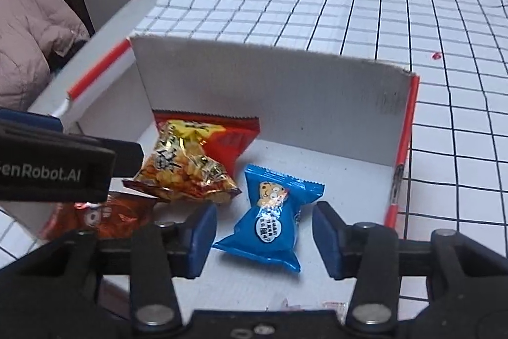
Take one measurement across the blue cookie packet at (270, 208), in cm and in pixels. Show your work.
True size ≈ 7.2 cm
Edges: (256, 260), (281, 173)
Apparent size = sqrt((281 - 256)^2 + (260 - 173)^2) = 91 px
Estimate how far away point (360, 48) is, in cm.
48.9
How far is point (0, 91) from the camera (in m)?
0.76
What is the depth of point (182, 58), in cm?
34.4
